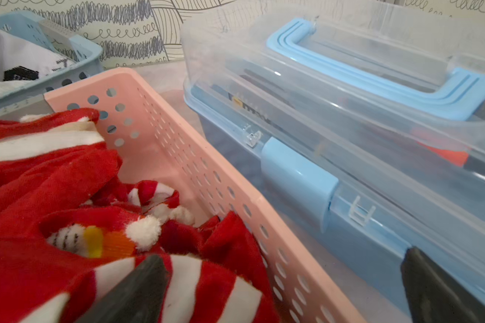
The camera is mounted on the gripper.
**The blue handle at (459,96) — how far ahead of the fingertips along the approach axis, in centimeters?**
4.8 centimeters.

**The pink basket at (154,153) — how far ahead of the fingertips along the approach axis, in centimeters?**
14.1 centimeters.

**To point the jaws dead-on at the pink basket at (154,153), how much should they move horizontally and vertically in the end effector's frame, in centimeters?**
12.4 centimeters left, then 4.4 centimeters down.

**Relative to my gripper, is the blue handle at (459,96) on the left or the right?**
Right.

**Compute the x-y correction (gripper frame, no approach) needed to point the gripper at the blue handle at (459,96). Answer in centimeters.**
8.4 centimeters right, then 4.7 centimeters up.

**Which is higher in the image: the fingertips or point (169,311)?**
The fingertips.

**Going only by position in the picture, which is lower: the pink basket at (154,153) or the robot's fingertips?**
The robot's fingertips.

